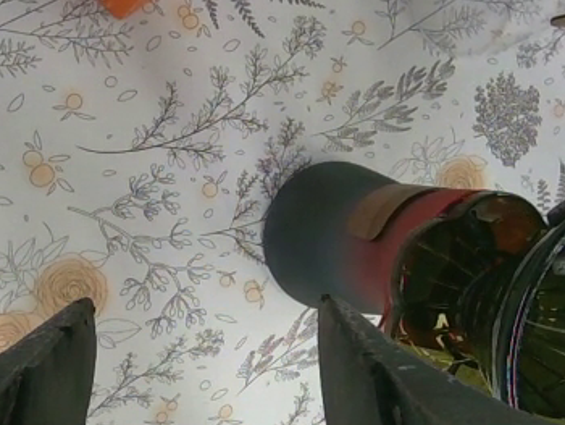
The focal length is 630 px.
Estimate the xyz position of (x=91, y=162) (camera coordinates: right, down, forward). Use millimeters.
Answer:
(-103, -27, 332)

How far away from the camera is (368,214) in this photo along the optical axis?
1.009 feet

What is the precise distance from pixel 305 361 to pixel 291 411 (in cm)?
3.3

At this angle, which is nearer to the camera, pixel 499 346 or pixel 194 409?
pixel 499 346

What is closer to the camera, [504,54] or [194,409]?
[194,409]

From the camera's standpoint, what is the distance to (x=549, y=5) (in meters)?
0.452

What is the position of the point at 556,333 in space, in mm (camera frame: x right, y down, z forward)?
(93, 42, 226)

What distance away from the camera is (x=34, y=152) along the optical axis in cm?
31.9

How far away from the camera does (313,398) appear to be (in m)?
0.407

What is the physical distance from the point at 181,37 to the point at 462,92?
19.3 cm

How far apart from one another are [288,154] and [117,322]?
14.0 cm

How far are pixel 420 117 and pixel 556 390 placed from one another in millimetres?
228

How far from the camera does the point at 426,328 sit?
0.262 metres

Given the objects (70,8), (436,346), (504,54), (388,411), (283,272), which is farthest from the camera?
(504,54)

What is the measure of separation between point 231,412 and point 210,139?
0.544 ft

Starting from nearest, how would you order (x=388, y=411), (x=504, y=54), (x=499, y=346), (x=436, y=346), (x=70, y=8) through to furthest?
(x=388, y=411) → (x=499, y=346) → (x=436, y=346) → (x=70, y=8) → (x=504, y=54)

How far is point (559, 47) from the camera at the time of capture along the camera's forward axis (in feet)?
1.522

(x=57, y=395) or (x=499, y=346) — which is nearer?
(x=57, y=395)

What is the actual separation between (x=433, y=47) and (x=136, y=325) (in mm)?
255

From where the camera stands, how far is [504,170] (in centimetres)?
45.4

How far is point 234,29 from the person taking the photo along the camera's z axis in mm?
360

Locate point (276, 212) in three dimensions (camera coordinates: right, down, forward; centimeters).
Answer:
(-0.4, 0.0, 37.0)

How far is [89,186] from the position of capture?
333mm
